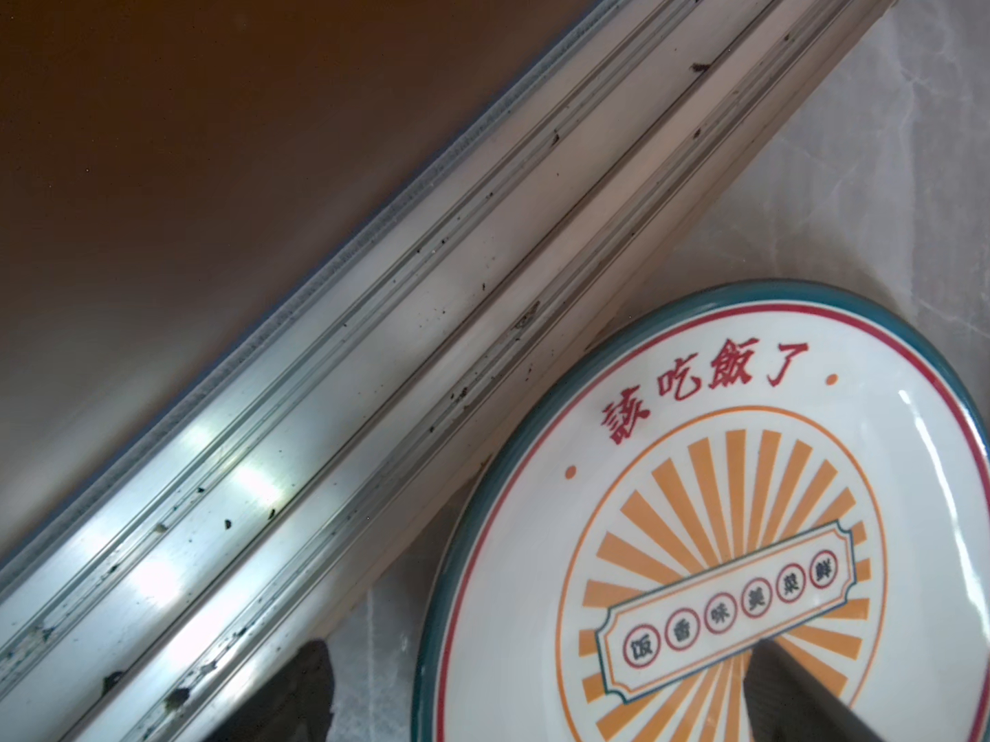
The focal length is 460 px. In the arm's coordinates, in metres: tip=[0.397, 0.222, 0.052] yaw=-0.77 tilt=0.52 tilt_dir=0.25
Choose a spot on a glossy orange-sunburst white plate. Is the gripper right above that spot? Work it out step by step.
Glossy orange-sunburst white plate: pixel (722, 499)
Where the gripper would land: (513, 620)
Error right in the image ≈ 0.068 m
Error up in the image ≈ 0.022 m
Image right, in the arm's axes = (cos(yaw), sin(yaw)) = (cos(-0.77), sin(-0.77)) = (0.718, -0.696)
Image up, in the arm's axes = (-sin(yaw), cos(yaw)) = (0.696, 0.718)
Move = error right · image right + error up · image up = 0.068 · (0.718, -0.696) + 0.022 · (0.696, 0.718) = (0.064, -0.032) m
Goal = tip + move = (0.397, 0.222) + (0.064, -0.032) = (0.461, 0.190) m
Distance to move = √(0.064² + (-0.032)²) = 0.072 m
Lined up (within 0.02 m)? 0.072 ≥ 0.02, so no
